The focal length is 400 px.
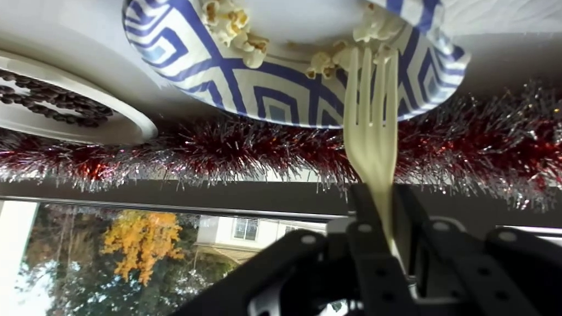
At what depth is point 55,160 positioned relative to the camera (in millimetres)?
502

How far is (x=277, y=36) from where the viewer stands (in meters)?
0.220

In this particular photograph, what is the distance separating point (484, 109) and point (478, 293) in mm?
200

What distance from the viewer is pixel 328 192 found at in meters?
0.528

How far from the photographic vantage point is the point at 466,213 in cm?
43.4

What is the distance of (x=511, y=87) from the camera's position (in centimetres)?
23.7

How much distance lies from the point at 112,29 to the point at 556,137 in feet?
0.866

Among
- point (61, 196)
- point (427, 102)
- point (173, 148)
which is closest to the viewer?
point (427, 102)

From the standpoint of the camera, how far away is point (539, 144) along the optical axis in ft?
0.737

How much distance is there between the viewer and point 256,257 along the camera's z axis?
111mm

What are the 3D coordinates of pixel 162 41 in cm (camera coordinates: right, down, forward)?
(-5.3, -5.3, 18.7)

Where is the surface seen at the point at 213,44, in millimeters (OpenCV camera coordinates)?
(-35, -61, 218)

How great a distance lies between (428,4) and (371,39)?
7.0cm

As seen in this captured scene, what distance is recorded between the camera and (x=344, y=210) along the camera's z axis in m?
0.514

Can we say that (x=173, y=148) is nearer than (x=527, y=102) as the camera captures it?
No

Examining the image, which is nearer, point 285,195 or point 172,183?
point 285,195

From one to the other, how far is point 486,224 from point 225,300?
0.407 meters
